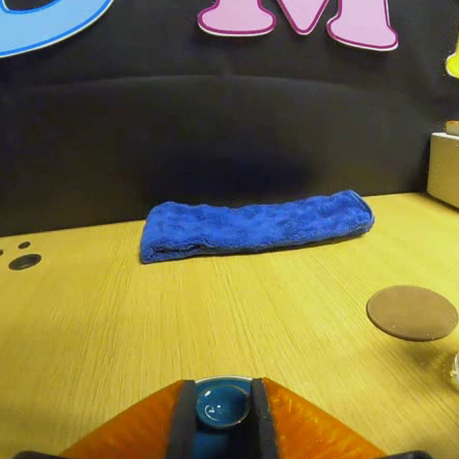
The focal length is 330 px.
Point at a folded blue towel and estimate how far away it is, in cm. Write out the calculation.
Location: (257, 224)
Edges: (142, 234), (372, 212)
Span in the image = √((372 − 142)² + (234 − 212)²) = 231 px
True span ≈ 33.3 cm
Distance = focal length × true span ÷ span in the image = 330 × 33.3 ÷ 231 = 47.6 cm
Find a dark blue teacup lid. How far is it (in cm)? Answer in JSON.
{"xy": [222, 445], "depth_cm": 11.1}
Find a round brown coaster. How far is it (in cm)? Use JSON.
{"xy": [411, 313], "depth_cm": 27.1}
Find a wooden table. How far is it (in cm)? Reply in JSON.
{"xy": [91, 325], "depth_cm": 30.7}
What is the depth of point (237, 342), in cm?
27.2
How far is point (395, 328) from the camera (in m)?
0.254
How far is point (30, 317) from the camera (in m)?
0.321
